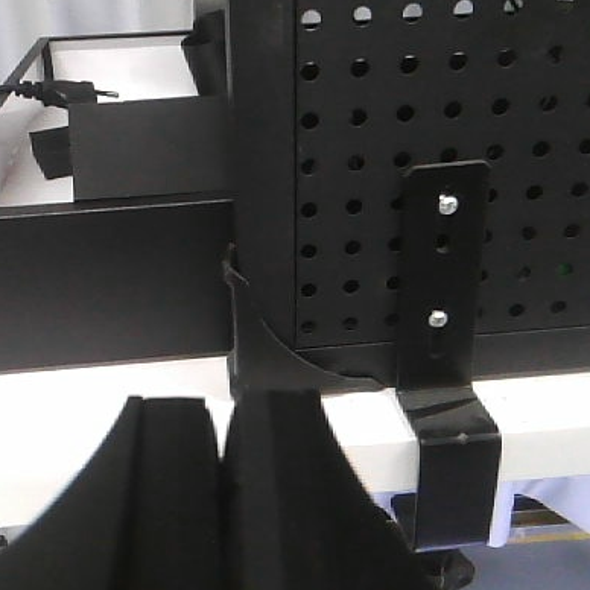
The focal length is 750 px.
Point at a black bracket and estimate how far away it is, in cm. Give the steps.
Location: (446, 195)
Opposite edges: (445, 548), (454, 162)
Apparent span = √((454 - 445)² + (548 - 162)²) = 386 px
True span ≈ 14.5 cm
Depth = focal length · true span / apparent span = 750 · 14.5 / 386 = 28.2 cm
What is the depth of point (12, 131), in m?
0.473
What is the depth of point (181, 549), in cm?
7.8
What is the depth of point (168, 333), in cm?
31.6
